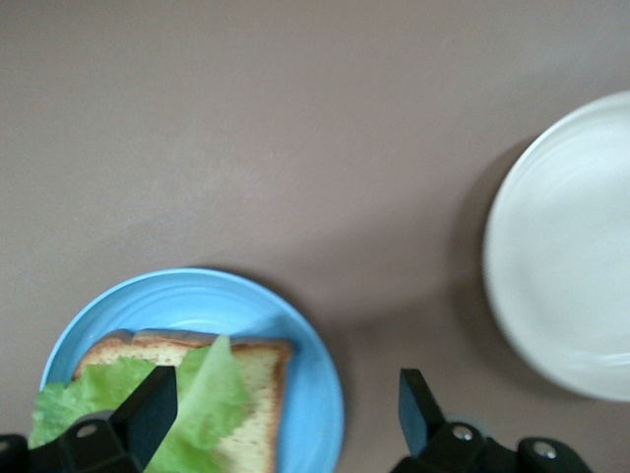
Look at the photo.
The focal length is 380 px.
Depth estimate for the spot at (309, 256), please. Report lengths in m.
0.262 m

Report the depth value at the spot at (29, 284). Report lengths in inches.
10.4 in

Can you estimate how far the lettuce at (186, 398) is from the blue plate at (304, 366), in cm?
7.6 cm

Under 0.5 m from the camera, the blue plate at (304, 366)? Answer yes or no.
Yes

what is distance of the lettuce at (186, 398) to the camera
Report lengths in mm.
222 mm

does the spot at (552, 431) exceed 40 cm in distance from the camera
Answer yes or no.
No

